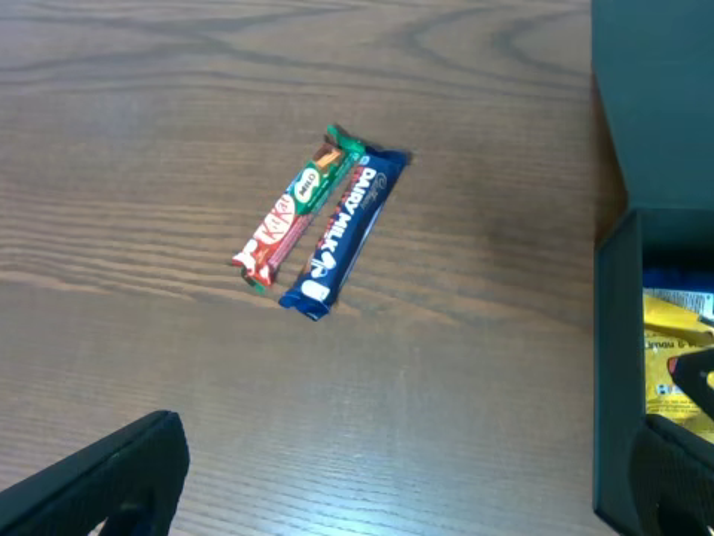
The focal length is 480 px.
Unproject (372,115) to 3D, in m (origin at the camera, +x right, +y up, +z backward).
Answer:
(0.014, 0.130, -0.414)

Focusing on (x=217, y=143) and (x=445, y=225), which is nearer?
(x=445, y=225)

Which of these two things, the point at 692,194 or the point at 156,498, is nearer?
the point at 156,498

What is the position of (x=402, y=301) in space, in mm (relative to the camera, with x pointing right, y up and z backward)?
(35, -25, -362)

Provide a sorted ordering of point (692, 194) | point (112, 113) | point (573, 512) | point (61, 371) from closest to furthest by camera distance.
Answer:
1. point (692, 194)
2. point (573, 512)
3. point (61, 371)
4. point (112, 113)

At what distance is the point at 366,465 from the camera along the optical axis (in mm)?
336

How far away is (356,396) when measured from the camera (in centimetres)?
35.0

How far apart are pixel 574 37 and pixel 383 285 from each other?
0.883 ft

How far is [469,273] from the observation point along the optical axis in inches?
14.09

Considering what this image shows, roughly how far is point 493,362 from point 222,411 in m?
0.20

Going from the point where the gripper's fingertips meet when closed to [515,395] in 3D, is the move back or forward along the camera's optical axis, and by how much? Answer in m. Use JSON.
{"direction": "forward", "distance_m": 0.232}

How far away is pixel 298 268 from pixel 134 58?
0.28 m

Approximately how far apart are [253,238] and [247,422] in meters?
0.14

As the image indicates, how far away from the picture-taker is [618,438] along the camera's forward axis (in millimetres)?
270

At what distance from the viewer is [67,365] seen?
406mm

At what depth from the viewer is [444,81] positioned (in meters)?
0.41

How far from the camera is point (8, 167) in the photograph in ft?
1.57

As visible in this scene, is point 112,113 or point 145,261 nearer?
point 145,261

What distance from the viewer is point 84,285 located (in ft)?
1.39

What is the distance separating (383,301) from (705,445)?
29.6cm

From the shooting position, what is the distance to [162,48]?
0.48 m

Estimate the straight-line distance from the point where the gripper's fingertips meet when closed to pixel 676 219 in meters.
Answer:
0.26

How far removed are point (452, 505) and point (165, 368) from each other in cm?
23.6

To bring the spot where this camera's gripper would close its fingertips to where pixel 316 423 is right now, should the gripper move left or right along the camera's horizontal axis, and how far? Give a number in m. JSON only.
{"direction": "left", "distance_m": 0.037}

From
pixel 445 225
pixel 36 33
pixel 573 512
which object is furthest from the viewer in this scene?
pixel 36 33

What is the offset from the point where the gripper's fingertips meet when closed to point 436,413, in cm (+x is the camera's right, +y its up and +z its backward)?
(4.8, -6.8, -24.0)

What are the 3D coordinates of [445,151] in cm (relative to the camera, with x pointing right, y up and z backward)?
(7.3, 9.5, -39.0)
